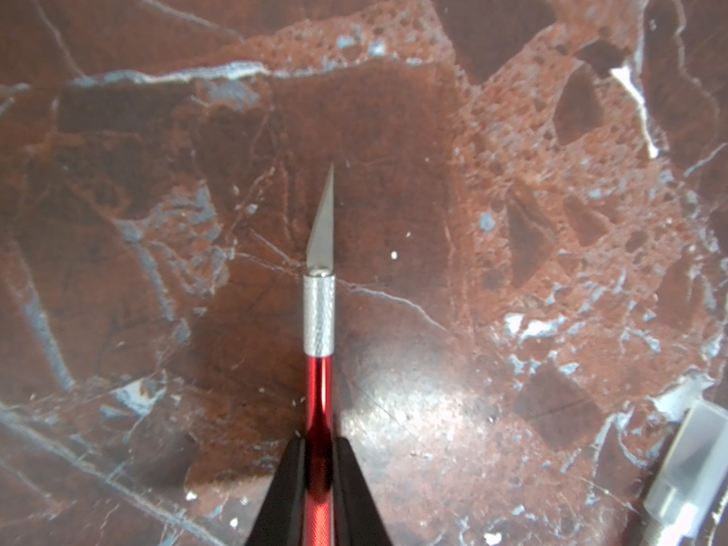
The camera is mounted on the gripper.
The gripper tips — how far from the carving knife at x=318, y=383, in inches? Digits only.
0.9
